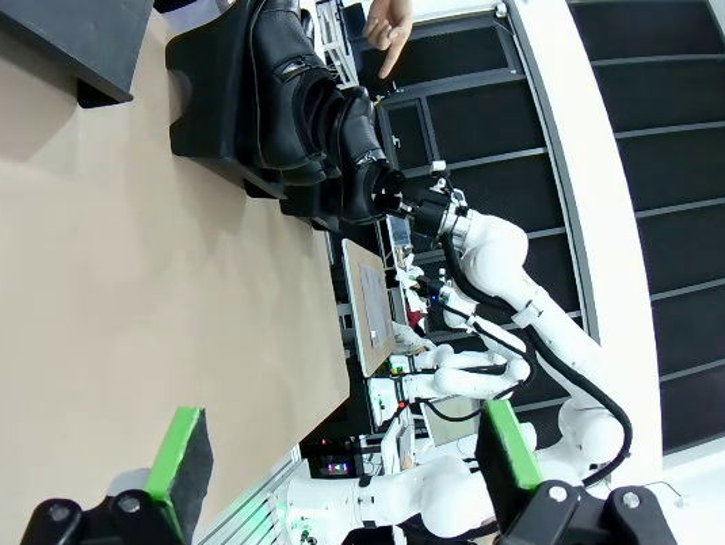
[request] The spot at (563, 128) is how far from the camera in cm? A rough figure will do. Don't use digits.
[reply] Four hundred twenty-four centimetres
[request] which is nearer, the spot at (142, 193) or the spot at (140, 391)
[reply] The spot at (140, 391)
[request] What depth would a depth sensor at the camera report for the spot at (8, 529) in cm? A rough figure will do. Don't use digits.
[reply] Twenty-one centimetres
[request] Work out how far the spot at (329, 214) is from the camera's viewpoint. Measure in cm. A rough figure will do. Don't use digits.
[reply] Ninety-five centimetres
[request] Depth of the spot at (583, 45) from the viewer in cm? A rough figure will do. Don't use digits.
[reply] Four hundred twenty-five centimetres
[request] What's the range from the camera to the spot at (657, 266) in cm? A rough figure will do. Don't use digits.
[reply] Four hundred three centimetres
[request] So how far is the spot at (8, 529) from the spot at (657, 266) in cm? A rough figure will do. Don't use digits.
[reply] Four hundred eighty-five centimetres
